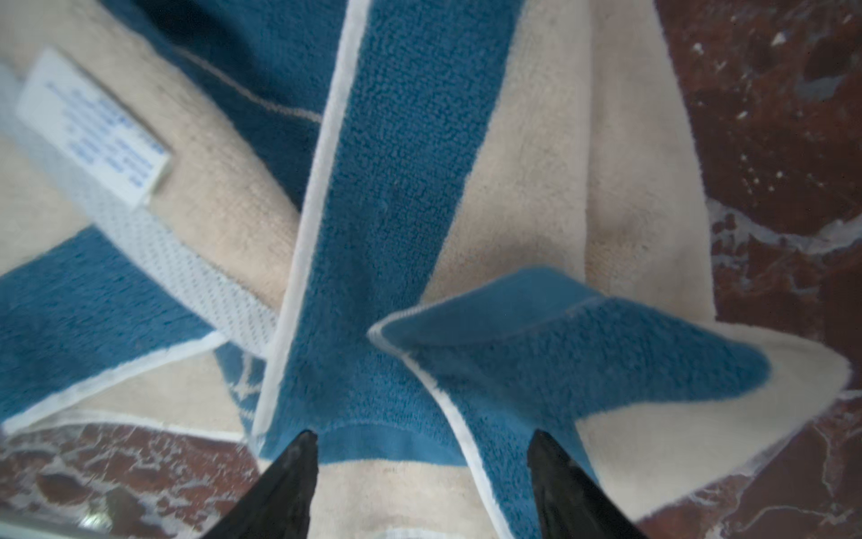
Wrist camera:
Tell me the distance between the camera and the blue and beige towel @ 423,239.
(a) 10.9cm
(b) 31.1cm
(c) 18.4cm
(a) 10.9cm
